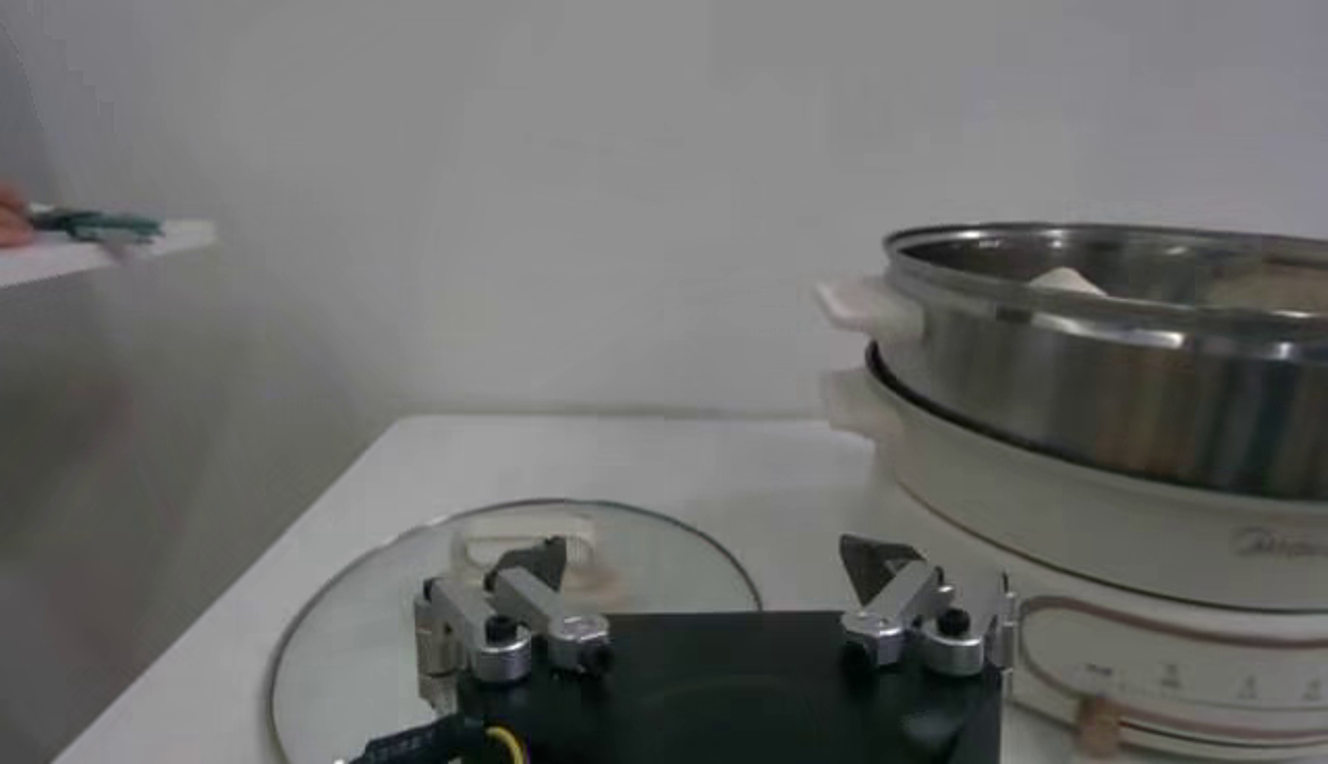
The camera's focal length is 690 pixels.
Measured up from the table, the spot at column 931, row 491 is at 4.1 inches.
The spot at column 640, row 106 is 12.1 inches above the table.
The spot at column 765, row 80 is 13.0 inches above the table.
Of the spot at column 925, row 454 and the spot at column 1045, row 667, the spot at column 1045, row 667 is lower.
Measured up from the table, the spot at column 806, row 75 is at 13.1 inches.
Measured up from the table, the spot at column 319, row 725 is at 0.0 inches.
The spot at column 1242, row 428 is 6.7 inches above the table.
